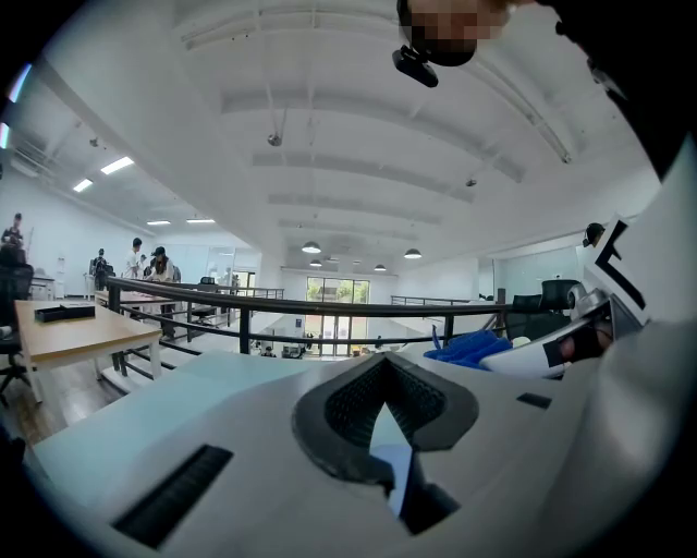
[request] Where along the depth axis is the point at [386, 244], counting from the camera? Use a full sentence.
[reply] The depth at the point at [386, 244] is 6.87 m.
[request] What's the length of the vector from the point at [371, 165] to the point at [289, 230]? Use a full sentence.
[reply] The segment joining the point at [371, 165] and the point at [289, 230] has a length of 4.13 m.
[request] Determine the distance from the point at [386, 244] to the point at [386, 223]. Use a full sentence.
[reply] In the real scene, the point at [386, 244] and the point at [386, 223] are separated by 1.39 m, point to point.
[request] Which is closer to where the photo was taken from, the point at [319, 170] or the point at [320, 218]? Use a full sentence.
[reply] Depth-wise, of the point at [319, 170] and the point at [320, 218], the nearer is the point at [319, 170].
